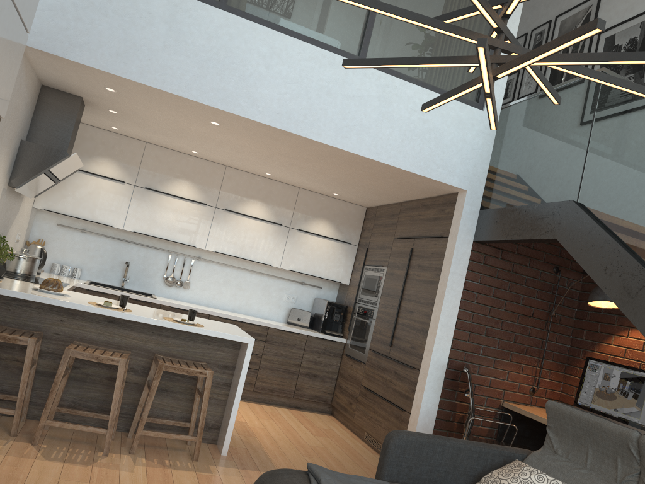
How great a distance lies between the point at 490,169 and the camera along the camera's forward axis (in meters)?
4.79

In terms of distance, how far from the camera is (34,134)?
4.48m

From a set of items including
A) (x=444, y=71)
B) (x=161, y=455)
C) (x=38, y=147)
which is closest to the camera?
(x=161, y=455)

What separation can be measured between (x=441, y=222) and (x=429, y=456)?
2.36 meters

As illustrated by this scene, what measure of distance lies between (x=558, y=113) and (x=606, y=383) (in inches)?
83.6

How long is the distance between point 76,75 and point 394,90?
239cm

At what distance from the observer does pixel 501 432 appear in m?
4.74

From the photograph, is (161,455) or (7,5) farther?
(161,455)

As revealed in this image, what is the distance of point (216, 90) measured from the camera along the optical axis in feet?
13.2

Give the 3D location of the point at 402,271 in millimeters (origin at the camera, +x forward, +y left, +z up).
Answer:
(5398, -776, -283)

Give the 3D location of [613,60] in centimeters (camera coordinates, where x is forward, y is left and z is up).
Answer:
(154, -80, 50)

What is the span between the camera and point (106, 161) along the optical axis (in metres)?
5.71

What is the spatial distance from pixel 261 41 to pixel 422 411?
314 centimetres

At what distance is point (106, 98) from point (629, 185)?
12.6ft

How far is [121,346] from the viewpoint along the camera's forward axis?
13.1 ft

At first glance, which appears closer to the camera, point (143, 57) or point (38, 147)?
point (143, 57)

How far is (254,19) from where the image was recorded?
4.13m

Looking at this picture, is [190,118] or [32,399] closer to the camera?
[32,399]

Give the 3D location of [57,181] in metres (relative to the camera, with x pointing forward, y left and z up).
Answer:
(4.94, 2.35, 0.54)

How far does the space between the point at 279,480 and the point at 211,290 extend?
3.96 meters

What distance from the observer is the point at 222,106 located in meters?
4.02

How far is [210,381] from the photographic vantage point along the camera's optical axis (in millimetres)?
3790

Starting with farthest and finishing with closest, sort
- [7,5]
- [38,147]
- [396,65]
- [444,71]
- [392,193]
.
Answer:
[392,193] > [444,71] > [38,147] > [7,5] > [396,65]
